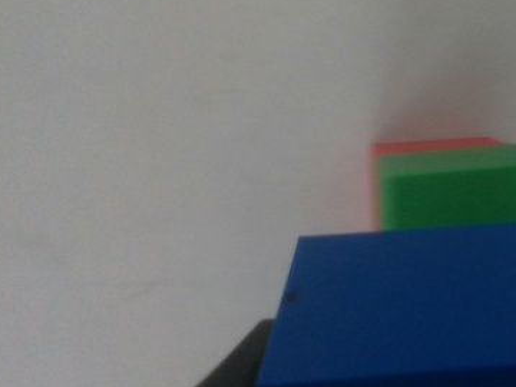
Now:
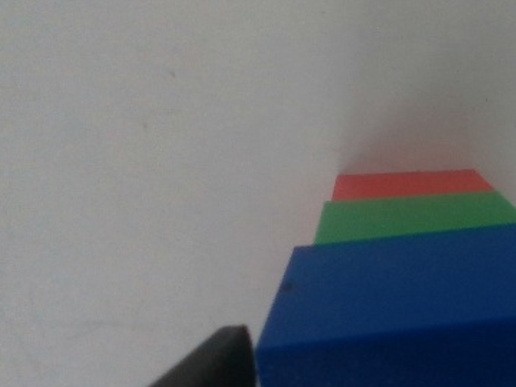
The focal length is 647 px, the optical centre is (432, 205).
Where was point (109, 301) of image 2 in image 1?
[167, 262]
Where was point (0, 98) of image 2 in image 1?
[70, 79]
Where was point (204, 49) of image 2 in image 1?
[252, 34]
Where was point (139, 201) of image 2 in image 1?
[195, 170]
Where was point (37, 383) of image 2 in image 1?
[100, 340]
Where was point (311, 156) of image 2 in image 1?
[347, 127]
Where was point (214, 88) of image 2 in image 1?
[261, 68]
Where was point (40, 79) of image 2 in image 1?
[107, 62]
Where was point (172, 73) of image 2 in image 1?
[225, 55]
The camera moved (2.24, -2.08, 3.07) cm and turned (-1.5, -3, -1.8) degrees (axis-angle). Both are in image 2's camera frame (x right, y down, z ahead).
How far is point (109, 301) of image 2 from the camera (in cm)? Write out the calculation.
Match in image 1: (167, 262)
Lens distortion: small
With the camera's turn undone = (167, 262) rotated by (1.5, 3, 1.8) degrees = (205, 236)
Shift in x = 205 - 109 = 96 px
Pixels from centre = 205 - 432 = -227 px
Depth = (focal length × move right - pixels from centre × move ahead) / shift = (647 × 2.24 - (-227) × 3.07) / 96 = (1449.28 - (-696.89)) / 96 = 2146.17 / 96 = 22.4 cm
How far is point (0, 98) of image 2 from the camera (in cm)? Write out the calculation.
Match in image 1: (70, 79)
Lens distortion: small
With the camera's turn undone = (70, 79) rotated by (1.5, 3, 1.8) degrees = (116, 54)
Shift in x = 116 - 0 = 116 px
Pixels from centre = 116 - 432 = -316 px
Depth = (focal length × move right - pixels from centre × move ahead) / shift = (647 × 2.24 - (-316) × 3.07) / 116 = (1449.28 - (-970.12)) / 116 = 2419.4 / 116 = 20.9 cm
